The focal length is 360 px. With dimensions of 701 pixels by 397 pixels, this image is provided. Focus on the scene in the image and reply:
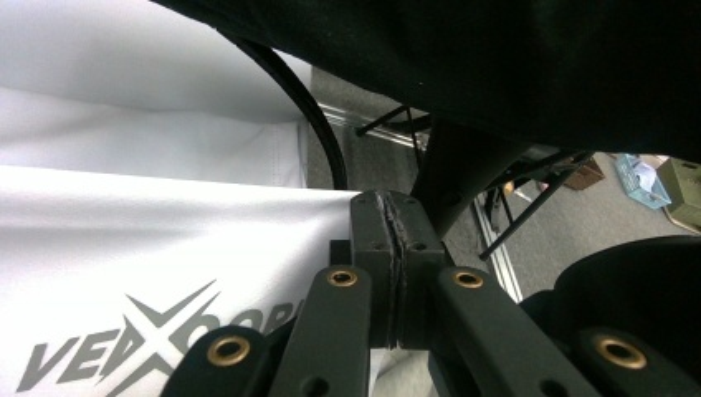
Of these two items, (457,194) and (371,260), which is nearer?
(371,260)

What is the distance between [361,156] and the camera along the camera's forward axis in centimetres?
125.3

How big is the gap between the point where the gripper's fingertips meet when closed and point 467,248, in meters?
1.176

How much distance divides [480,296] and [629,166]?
2.568 metres

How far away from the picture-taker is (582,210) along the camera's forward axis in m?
1.695

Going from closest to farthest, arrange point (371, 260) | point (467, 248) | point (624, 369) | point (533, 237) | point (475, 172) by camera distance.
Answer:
1. point (624, 369)
2. point (371, 260)
3. point (475, 172)
4. point (467, 248)
5. point (533, 237)

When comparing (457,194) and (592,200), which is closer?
(457,194)

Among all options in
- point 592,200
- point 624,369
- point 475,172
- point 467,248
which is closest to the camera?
point 624,369

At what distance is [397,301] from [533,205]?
1.023 meters

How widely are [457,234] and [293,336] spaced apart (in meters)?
1.238

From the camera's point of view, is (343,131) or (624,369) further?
(343,131)

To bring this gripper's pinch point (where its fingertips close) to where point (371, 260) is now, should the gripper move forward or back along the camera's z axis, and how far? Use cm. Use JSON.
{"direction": "back", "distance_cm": 3.1}

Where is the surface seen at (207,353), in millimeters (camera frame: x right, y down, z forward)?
(-22, 24, 55)

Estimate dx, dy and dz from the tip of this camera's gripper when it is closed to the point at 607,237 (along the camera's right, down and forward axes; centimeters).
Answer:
(118.4, 17.2, 154.1)

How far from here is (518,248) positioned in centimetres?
133.6

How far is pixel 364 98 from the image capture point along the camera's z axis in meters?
1.445

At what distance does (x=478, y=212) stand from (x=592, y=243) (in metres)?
0.662

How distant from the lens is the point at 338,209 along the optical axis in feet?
0.503

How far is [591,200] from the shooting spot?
1.785 meters

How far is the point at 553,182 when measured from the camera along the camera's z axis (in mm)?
899

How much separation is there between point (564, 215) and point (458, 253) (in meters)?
0.745

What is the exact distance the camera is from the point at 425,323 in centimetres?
8.4

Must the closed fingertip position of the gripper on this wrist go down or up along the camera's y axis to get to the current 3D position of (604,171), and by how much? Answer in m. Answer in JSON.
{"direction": "up", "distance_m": 0.165}

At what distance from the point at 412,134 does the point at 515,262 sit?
0.594 metres

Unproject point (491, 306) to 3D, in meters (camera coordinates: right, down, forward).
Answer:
(0.025, 0.019, 0.064)

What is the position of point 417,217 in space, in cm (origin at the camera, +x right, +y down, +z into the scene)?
(1.9, 0.5, 10.0)

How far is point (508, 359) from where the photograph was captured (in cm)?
5.2
